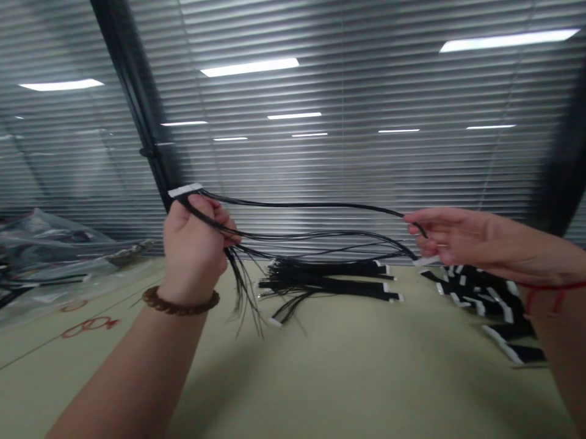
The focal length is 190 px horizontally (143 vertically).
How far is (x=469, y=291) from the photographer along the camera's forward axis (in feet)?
1.182

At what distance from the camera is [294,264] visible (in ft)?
1.929

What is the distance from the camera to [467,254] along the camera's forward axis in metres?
0.147

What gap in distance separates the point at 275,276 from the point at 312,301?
14.6cm

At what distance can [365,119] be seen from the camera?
1.518ft

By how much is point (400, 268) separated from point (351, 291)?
0.611ft

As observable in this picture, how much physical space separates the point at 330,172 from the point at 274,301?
0.474 metres

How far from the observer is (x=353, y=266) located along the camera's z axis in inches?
20.83

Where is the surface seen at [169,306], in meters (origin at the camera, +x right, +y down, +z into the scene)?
(-0.101, 0.096, 0.175)

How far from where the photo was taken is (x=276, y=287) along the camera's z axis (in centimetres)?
47.9

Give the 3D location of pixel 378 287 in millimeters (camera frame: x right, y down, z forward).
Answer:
(197, 208, 420)

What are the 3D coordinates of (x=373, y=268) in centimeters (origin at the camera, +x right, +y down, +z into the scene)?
(22.2, 18.1, 50.9)

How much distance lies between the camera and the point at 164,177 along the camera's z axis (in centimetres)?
61.9

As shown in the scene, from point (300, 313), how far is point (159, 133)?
2.324ft

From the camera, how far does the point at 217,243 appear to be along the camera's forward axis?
193 mm

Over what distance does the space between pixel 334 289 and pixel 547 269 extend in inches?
14.21

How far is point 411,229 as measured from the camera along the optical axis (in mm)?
202
